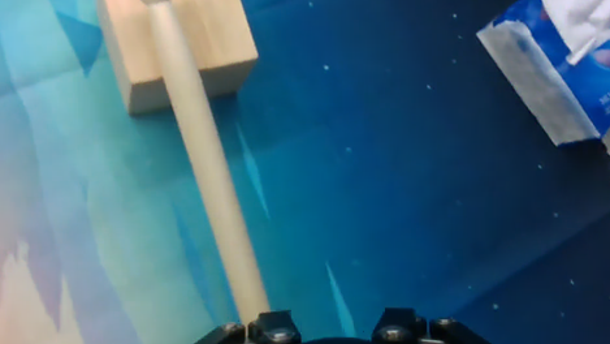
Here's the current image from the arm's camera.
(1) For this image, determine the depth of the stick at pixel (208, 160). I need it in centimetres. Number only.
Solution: 21.7
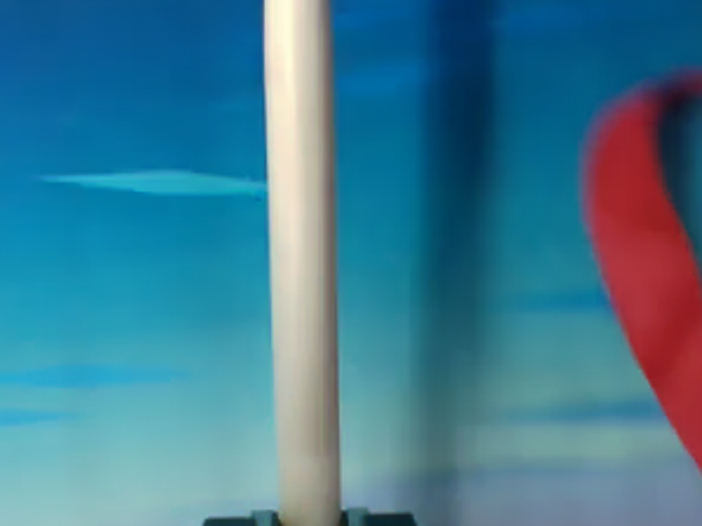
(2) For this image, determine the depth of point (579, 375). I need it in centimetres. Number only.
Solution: 30.8
